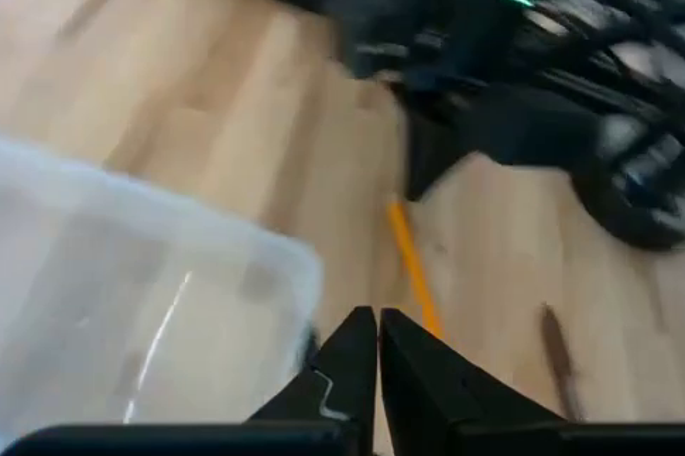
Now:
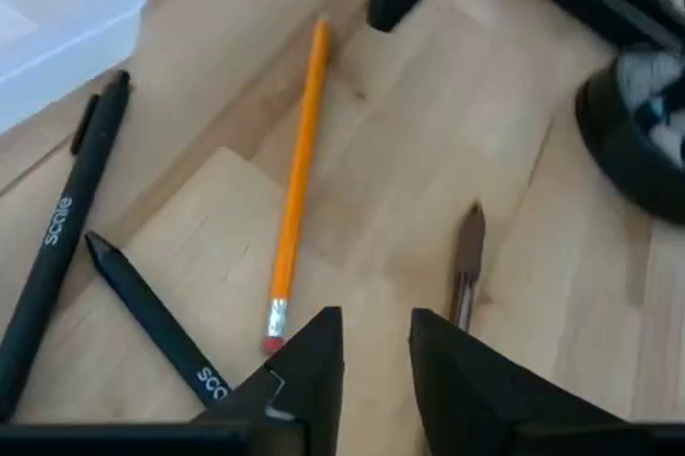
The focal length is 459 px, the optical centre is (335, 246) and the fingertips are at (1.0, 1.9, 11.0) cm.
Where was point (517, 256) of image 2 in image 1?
[583, 332]
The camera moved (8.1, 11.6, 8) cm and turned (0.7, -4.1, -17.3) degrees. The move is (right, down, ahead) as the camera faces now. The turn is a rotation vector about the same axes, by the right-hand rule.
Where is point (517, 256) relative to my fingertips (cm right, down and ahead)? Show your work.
Same point in image 1: (583, 332)
Lens distortion: small
With the camera's turn undone = (583, 332) rotated by (-0.7, 4.1, 17.3) degrees = (588, 419)
Disparity in y = 419 - 256 = 163 px
Pixels from centre = 419 - 246 = 173 px
Depth = (focal length · move down - pixels from centre · move ahead) / disparity = (459 · 11.6 - 173 · 8) / 163 = (5324.4 - 1384) / 163 = 3940.4 / 163 = 24.2 cm
Right of the camera = (x - centre x) · depth / focal length = (517 - 335) · 24.2 / 459 = 9.6 cm
Down from the camera = (y - centre y) · depth / focal length = (256 - 246) · 24.2 / 459 = 0.5 cm
From the fingertips = (right, down, depth) - fingertips = (9.6, 0.5, 24.2) - (1.0, 1.9, 11.0) = (8.6, -1.4, 13.2) cm
Is that point where the fingertips would close? no
